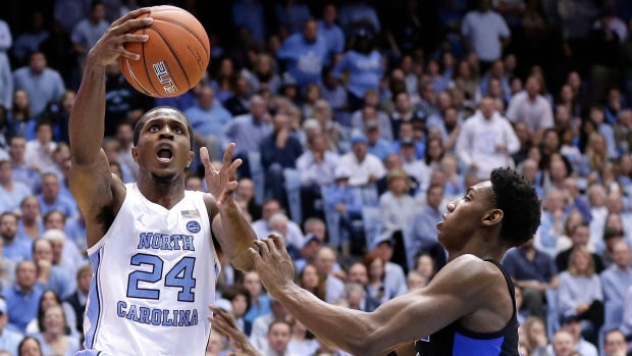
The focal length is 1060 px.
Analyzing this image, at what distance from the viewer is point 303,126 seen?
13766mm

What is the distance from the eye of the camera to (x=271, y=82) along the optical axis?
14734 millimetres

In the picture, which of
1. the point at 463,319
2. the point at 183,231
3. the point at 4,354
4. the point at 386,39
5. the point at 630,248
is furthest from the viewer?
the point at 386,39

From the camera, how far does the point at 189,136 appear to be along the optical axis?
5250mm

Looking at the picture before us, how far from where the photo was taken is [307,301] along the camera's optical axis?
414cm

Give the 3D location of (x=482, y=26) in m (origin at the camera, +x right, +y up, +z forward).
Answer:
(2.68, 2.44, 16.97)

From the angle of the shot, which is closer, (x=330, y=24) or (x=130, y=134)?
(x=130, y=134)

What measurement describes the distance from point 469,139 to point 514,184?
983 centimetres

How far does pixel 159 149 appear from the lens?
16.9ft

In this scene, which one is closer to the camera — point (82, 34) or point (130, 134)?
point (130, 134)

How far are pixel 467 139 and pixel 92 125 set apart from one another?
32.0ft

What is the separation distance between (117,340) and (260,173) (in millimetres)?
7682

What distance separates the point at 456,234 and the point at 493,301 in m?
0.38

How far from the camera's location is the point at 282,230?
1108 cm

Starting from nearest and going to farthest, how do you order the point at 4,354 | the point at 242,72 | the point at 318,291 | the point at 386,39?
the point at 4,354 → the point at 318,291 → the point at 242,72 → the point at 386,39

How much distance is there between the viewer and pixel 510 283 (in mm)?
4246

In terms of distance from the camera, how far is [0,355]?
27.0ft

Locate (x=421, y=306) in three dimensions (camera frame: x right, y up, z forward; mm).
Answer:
(406, -495, 4066)

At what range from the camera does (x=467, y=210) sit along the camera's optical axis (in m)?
4.41

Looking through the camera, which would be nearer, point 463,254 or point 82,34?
point 463,254

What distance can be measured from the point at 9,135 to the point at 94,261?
24.3 feet

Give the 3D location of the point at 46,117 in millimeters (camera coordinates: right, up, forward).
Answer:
(-3086, 688, 12086)

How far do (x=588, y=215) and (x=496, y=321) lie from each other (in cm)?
943
